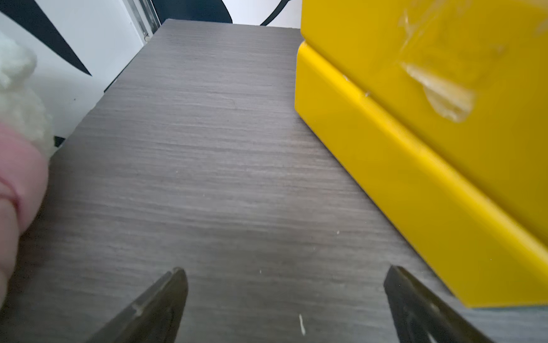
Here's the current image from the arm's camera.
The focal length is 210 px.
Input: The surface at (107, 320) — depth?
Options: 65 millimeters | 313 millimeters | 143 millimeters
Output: 143 millimeters
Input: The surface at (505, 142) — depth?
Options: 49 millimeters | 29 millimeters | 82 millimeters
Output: 82 millimeters
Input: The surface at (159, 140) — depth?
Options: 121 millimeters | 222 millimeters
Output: 222 millimeters
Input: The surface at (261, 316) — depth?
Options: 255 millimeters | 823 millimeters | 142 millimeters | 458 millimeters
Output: 142 millimeters
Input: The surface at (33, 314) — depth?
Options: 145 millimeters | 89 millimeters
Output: 145 millimeters
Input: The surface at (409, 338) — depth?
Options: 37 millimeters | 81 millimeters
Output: 81 millimeters
